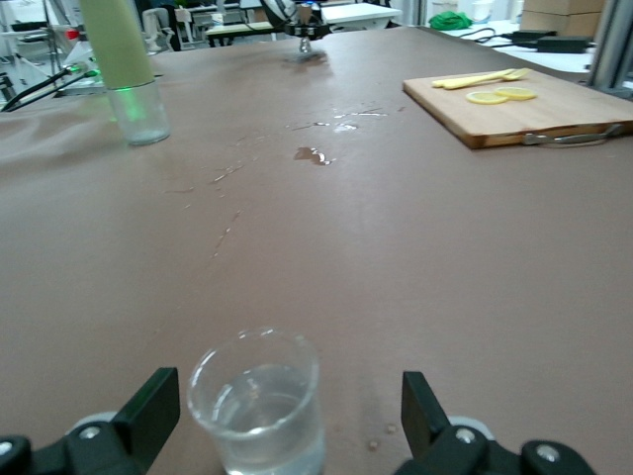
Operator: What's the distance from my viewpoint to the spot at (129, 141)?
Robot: Maybe 58.3 centimeters.
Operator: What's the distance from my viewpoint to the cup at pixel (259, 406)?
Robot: Maybe 18.8 centimeters.
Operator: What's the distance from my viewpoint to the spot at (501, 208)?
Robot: Maybe 33.9 centimeters.
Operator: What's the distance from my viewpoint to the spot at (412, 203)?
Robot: Maybe 36.0 centimeters.
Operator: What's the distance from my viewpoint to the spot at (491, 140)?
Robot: Maybe 44.7 centimeters.
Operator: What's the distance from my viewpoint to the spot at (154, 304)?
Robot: Maybe 27.1 centimeters.
